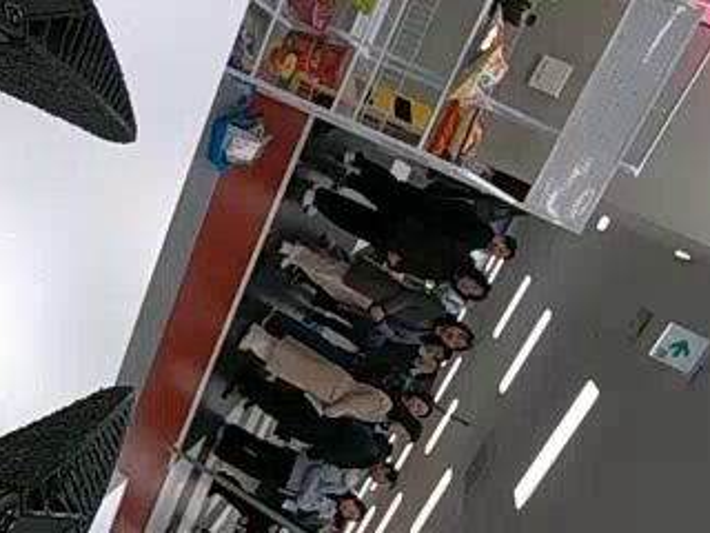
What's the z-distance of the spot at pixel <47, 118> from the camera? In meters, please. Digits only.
0.338
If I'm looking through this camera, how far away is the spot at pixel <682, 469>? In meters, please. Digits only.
2.612
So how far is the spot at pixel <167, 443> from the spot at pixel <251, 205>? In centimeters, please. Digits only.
196.0
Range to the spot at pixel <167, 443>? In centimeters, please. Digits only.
351.9
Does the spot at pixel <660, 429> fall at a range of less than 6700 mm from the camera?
yes
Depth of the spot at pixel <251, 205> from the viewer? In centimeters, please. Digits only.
292.9
